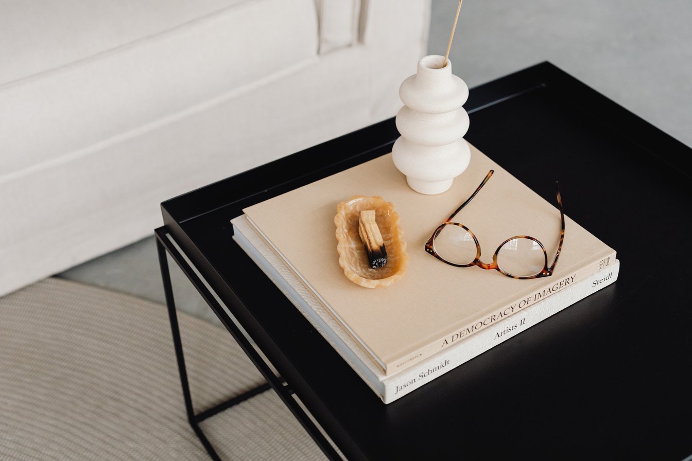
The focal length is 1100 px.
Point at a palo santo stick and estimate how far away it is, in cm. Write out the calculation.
Location: (372, 239)
Opposite edges: (364, 209), (379, 267)
Span in the image = sqrt((379 - 364)^2 + (267 - 209)^2) = 60 px
Physical span ≈ 6.4 cm
Depth = focal length * physical span / span in the image = 1100 * 6.4 / 60 = 117.3 cm
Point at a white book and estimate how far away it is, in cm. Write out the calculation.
Location: (428, 365)
Opposite edges: (234, 237), (616, 279)
Span in the image = sqrt((616 - 234)^2 + (279 - 237)^2) = 384 px
Physical span ≈ 39.6 cm
Depth = focal length * physical span / span in the image = 1100 * 39.6 / 384 = 113.4 cm
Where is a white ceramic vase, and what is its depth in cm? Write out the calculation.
Location: (432, 126)
Opposite edges: (429, 193), (434, 54)
Span in the image = sqrt((434 - 429)^2 + (193 - 54)^2) = 139 px
Physical span ≈ 15.2 cm
Depth = focal length * physical span / span in the image = 1100 * 15.2 / 139 = 120.3 cm
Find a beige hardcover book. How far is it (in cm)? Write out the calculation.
Location: (426, 279)
Opposite edges: (273, 249), (613, 257)
Span in the image = sqrt((613 - 273)^2 + (257 - 249)^2) = 340 px
Physical span ≈ 36.2 cm
Depth = focal length * physical span / span in the image = 1100 * 36.2 / 340 = 117.1 cm
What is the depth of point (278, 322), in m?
1.156
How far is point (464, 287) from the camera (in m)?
1.137
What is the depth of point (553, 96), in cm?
151.4
